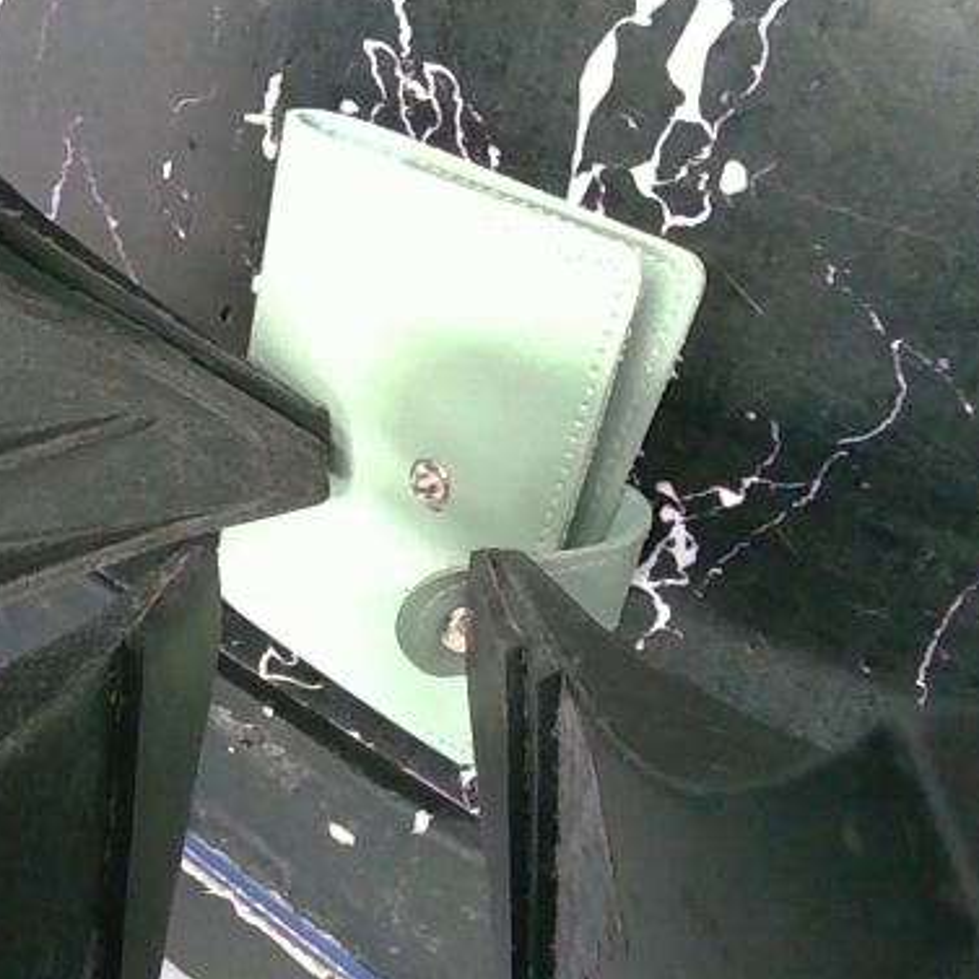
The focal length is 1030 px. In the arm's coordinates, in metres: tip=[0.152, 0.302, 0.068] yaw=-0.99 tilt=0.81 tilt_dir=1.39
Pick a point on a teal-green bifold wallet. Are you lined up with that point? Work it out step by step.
Teal-green bifold wallet: at (484, 331)
Spot straight below the gripper: (468, 491)
Error right in the image: about 0.002 m
Error up in the image: about 0.029 m
Image right, in the arm's axes = (cos(yaw), sin(yaw)) = (cos(-0.99), sin(-0.99)) = (0.549, -0.836)
Image up, in the arm's axes = (-sin(yaw), cos(yaw)) = (0.836, 0.549)
Move = error right * image right + error up * image up = 0.002 * (0.549, -0.836) + 0.029 * (0.836, 0.549) = (0.025, 0.014) m
New position = tip + move = (0.152, 0.302) + (0.025, 0.014) = (0.177, 0.316) m
Distance to move = sqrt(0.025^2 + 0.014^2) = 0.029 m
Lined up (within 0.02 m)? 0.029 >= 0.02, so no
